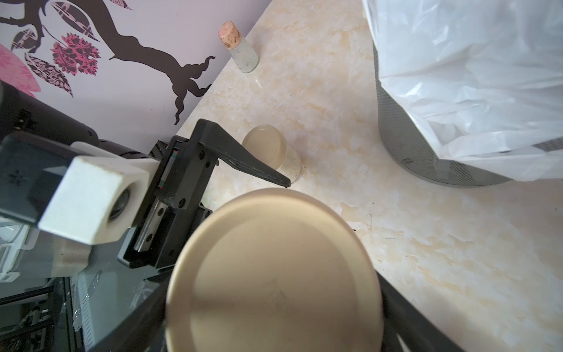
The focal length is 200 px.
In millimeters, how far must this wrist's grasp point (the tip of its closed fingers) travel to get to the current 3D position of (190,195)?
102

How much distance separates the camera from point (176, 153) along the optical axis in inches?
6.21

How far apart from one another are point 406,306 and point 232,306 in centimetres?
6.2

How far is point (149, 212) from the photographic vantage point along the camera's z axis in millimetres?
152

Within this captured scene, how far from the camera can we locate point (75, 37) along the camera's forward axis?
1.452 ft

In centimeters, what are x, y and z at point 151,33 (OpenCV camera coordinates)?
(-32.8, -33.6, 52.4)

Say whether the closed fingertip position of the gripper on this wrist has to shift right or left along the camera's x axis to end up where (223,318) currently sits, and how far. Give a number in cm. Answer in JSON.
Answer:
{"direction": "left", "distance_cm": 2.0}

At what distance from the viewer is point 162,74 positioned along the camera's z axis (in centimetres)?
59.2

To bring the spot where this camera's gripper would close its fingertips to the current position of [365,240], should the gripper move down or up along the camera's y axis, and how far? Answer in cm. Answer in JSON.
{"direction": "down", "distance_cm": 5.9}

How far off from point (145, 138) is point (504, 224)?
2.782 ft

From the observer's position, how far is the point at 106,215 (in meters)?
0.081

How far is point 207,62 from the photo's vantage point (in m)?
0.657

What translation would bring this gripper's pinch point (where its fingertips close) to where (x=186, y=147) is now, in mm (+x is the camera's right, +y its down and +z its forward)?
(-71, -67, 62)

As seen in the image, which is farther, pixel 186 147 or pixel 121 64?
pixel 121 64

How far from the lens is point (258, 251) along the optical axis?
0.251ft

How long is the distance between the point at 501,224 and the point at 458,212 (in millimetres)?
45

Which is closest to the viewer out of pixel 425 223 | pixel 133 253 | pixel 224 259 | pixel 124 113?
pixel 224 259

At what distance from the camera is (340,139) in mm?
398

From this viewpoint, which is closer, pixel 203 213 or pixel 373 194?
pixel 203 213

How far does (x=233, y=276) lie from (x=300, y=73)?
49.7cm

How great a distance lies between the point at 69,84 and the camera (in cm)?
47.3

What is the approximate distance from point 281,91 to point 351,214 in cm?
32.5

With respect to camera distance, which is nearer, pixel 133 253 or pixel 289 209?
pixel 289 209

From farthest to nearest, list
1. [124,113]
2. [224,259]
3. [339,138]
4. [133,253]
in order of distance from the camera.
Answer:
[124,113] → [339,138] → [133,253] → [224,259]

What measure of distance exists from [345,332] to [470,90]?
13.4cm

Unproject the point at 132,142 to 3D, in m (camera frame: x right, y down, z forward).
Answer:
(-0.456, -0.080, 0.631)

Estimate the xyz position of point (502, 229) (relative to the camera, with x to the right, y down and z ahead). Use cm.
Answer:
(30.5, 7.5, 26.3)
